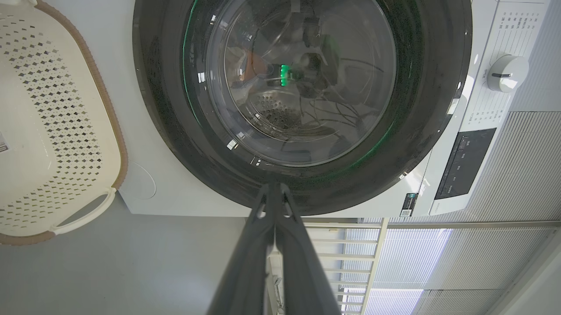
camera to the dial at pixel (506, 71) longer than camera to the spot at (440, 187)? nope
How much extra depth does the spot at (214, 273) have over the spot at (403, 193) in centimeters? around 58.7 cm
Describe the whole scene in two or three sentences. A white front-loading machine with a large round, dark-rimmed glass door fills the upper middle of the view, with its knob and dark display panel on the right. A cream basket with many small holes is on the left, and a dark gripper reaches up from the bottom. A pale rack with bars and some light ribbed panels or blinds can be seen at the lower right.
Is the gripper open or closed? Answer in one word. Closed
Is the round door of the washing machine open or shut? The round door is shut.
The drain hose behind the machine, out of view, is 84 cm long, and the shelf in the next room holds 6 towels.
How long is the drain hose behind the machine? The drain hose is 84 cm long.
